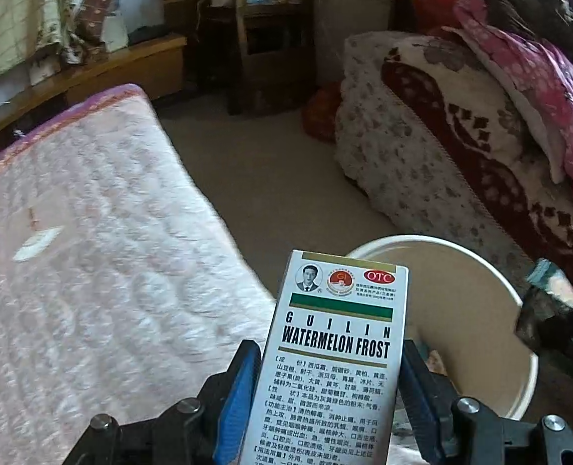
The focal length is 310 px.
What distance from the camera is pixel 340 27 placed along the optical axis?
1.199 meters

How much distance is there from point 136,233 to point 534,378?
0.430 m

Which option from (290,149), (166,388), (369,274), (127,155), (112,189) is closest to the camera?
(369,274)

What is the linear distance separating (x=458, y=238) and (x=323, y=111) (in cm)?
75.3

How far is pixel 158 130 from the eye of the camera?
393mm

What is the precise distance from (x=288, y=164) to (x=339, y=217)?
0.309 m

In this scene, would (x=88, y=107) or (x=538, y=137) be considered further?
(x=88, y=107)

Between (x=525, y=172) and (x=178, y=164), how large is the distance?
0.560m

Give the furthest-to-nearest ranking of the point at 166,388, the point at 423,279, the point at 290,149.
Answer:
the point at 290,149 > the point at 423,279 > the point at 166,388

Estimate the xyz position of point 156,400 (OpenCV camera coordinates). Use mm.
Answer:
(-84, 100, 157)

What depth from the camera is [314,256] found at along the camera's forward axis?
4.97 inches

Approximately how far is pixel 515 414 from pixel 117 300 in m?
0.379

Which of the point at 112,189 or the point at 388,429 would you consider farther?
the point at 112,189

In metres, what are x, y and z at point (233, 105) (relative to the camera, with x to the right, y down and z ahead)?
(-0.255, -0.589, 1.328)

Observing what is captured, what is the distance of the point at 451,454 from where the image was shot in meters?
0.052

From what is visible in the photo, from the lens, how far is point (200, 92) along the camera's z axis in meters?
1.506

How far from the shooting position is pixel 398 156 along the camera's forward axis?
27.90 inches

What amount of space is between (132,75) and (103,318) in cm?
126.1

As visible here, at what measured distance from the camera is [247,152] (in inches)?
44.72

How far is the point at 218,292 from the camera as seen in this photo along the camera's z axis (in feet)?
0.695

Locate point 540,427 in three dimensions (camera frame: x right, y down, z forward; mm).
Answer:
(66, 50, 47)

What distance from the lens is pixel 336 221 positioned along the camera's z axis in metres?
0.889

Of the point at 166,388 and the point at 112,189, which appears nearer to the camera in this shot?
the point at 166,388
